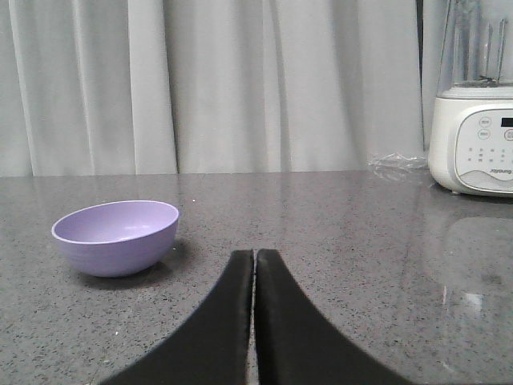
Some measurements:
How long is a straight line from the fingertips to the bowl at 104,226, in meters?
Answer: 0.416m
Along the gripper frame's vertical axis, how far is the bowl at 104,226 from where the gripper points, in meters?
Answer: down: 0.159m
